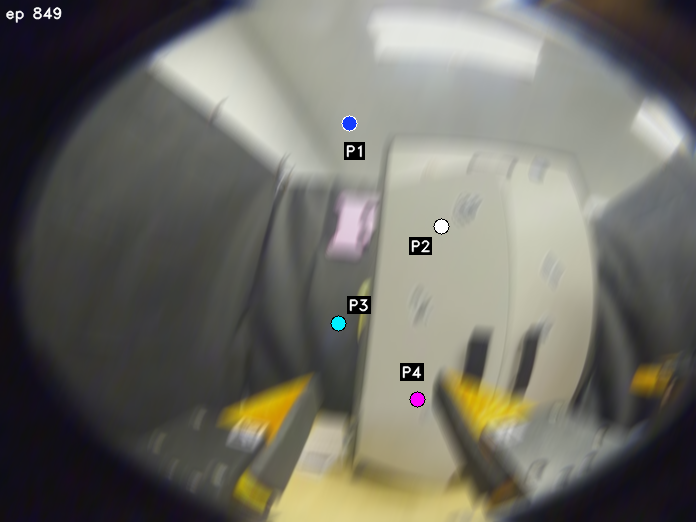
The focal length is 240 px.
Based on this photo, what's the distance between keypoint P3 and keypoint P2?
Approximately 0.71 m
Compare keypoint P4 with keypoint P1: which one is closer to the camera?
Keypoint P4
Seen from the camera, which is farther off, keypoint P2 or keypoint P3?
Keypoint P3
